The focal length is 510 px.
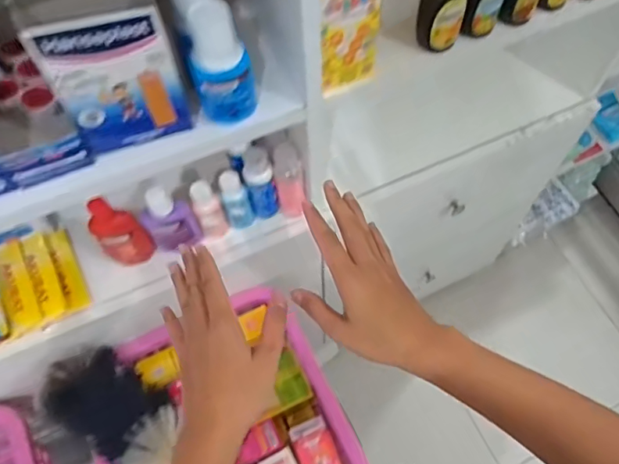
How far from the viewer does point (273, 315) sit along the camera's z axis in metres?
0.411

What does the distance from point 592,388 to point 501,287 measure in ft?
1.219

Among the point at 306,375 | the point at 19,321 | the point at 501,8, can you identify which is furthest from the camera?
the point at 306,375

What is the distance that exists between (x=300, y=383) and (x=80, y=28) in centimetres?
52.4

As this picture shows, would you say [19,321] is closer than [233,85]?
No

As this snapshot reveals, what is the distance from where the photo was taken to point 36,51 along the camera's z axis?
16.06 inches

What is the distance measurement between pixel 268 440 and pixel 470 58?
677mm

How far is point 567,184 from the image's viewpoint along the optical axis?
1361 millimetres

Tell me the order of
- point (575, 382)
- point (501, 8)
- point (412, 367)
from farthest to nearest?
point (575, 382) > point (501, 8) > point (412, 367)

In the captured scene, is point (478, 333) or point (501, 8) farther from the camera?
point (478, 333)

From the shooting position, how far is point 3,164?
1.528 feet

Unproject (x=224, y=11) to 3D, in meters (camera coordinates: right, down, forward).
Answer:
(-0.069, -0.184, 0.455)

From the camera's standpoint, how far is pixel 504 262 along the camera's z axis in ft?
4.352

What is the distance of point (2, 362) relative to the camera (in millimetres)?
652

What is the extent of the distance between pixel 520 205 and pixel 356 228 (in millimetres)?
919

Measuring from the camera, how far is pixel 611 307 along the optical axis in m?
1.342

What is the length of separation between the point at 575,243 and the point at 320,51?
1248 mm

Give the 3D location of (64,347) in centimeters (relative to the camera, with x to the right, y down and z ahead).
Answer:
(-31.7, 15.4, 69.8)

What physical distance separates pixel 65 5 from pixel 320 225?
0.260m

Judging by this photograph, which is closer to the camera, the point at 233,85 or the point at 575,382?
the point at 233,85

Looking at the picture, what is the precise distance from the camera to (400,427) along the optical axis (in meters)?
1.201

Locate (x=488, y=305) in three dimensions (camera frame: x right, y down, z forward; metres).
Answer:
(0.493, 0.201, 1.346)

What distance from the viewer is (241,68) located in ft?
1.600
